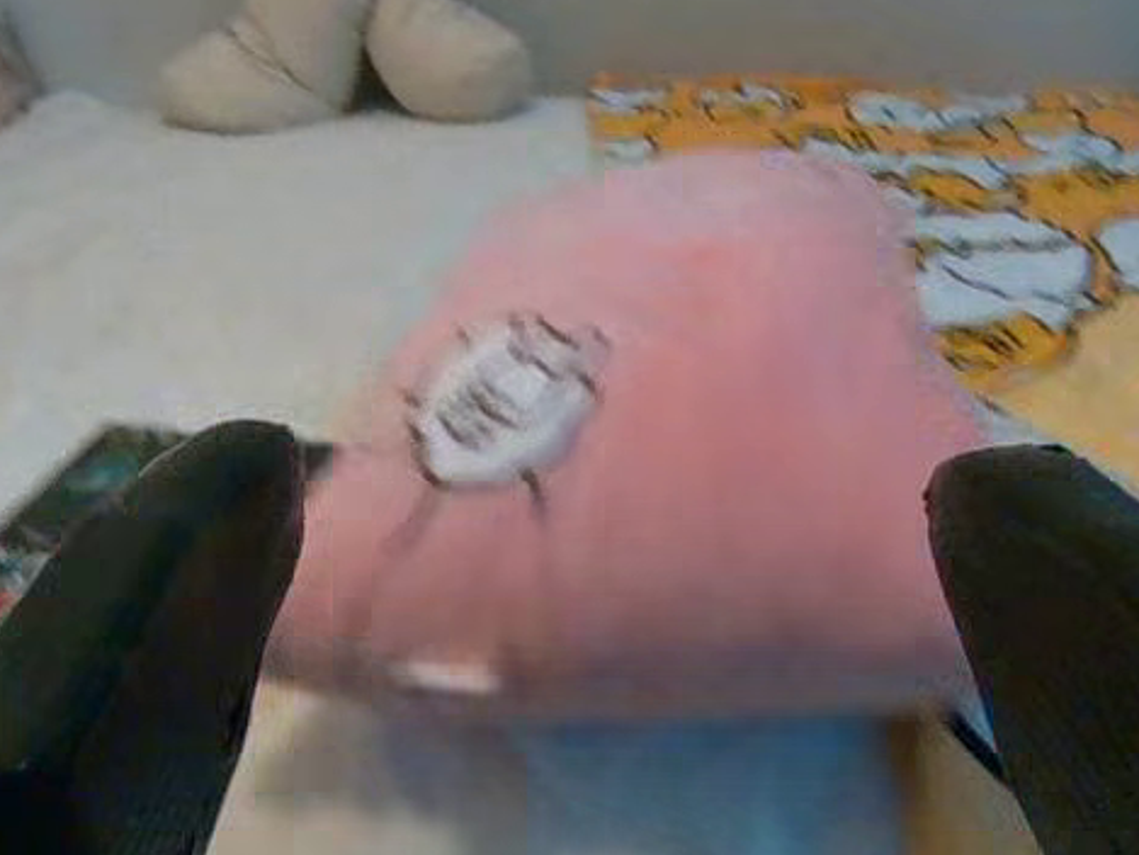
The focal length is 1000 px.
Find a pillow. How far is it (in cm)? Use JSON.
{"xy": [632, 474], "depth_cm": 28.3}
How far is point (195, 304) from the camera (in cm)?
73.3
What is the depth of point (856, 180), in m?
0.444
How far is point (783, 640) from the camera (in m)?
0.261
